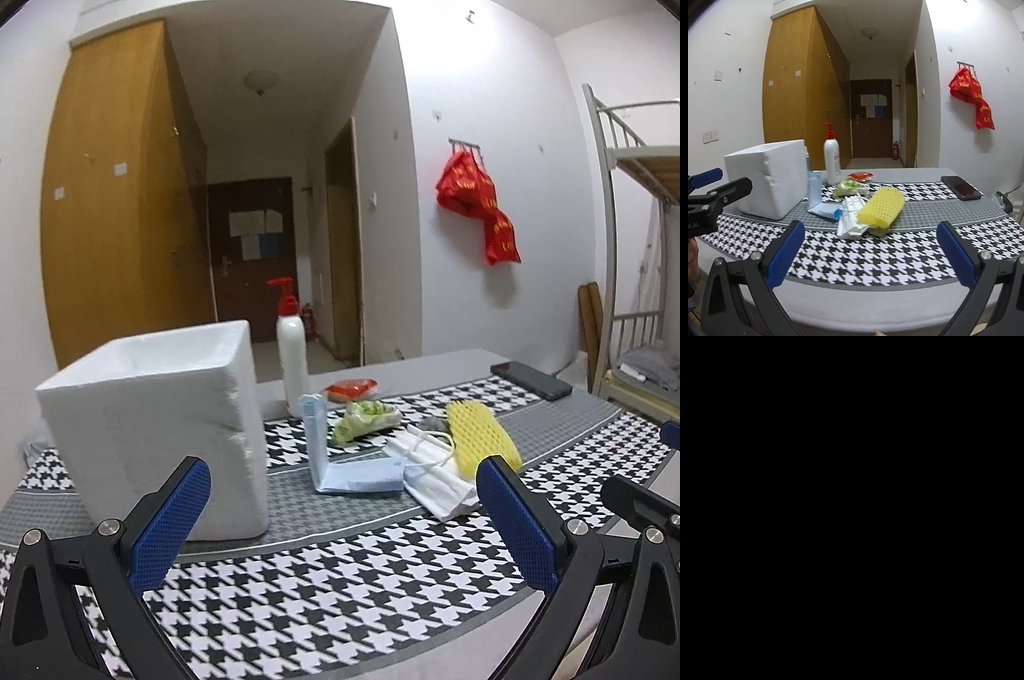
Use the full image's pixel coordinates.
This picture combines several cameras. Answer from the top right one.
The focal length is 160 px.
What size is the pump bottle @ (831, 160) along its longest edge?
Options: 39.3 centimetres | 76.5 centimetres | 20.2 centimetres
20.2 centimetres

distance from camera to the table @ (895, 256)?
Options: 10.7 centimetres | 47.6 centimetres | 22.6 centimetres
22.6 centimetres

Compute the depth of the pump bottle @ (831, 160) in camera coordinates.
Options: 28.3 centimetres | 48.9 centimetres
48.9 centimetres

